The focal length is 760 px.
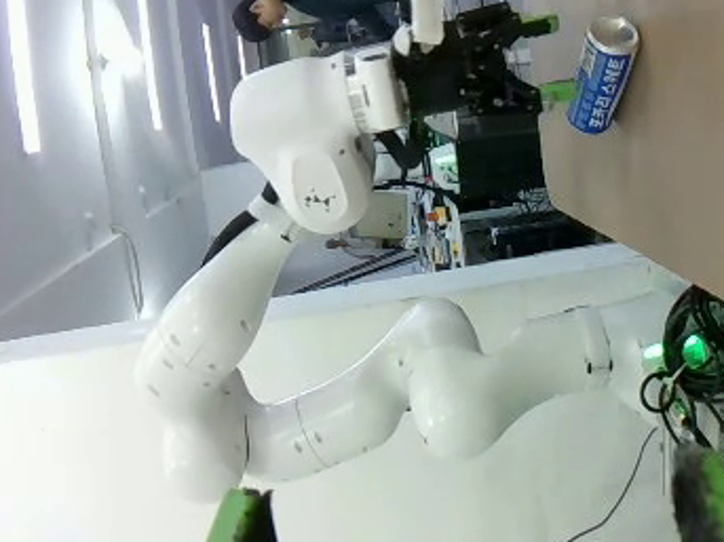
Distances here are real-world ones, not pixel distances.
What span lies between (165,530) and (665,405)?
1.646 meters

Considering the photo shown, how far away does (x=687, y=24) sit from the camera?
567 mm

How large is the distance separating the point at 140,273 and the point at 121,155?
2.434 ft

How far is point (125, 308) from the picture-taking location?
172.15 inches

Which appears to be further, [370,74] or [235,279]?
[235,279]

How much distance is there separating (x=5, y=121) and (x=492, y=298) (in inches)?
90.05

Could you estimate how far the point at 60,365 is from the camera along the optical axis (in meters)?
2.021

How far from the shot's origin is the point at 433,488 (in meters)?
2.037

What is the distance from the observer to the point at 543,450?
2009 mm

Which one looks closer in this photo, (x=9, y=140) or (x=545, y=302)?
(x=545, y=302)

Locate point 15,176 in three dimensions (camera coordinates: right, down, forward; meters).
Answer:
(-1.539, -0.410, 3.098)

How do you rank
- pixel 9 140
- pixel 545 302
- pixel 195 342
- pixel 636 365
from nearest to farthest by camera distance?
pixel 195 342
pixel 636 365
pixel 545 302
pixel 9 140

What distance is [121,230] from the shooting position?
4.402 m

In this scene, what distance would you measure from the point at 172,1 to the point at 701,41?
5424 mm

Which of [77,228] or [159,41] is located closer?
[77,228]

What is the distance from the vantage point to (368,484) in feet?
6.686

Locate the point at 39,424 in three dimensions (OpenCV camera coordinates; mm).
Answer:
(-954, 439, 2053)

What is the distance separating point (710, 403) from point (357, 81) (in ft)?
1.980

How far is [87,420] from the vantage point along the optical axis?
80.48 inches

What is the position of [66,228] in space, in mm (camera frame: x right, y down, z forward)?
(-1503, -210, 3643)

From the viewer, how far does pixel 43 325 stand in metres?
3.246

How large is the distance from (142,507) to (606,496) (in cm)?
134.9

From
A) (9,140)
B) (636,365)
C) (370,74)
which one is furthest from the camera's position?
(9,140)
